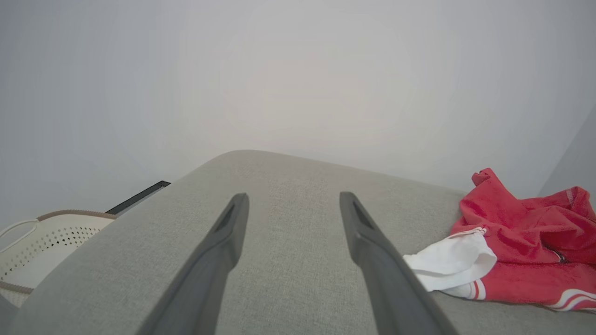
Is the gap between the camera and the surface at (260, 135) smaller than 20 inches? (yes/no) No
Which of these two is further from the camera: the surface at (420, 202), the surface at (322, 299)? Of the surface at (420, 202) and the surface at (322, 299), the one sitting further away is the surface at (420, 202).
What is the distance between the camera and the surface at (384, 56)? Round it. Looking through the camera, the surface at (384, 56) is about 23 inches away.
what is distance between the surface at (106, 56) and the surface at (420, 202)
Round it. The real-world distance between the surface at (106, 56) and the surface at (420, 202) is approximately 36 inches.
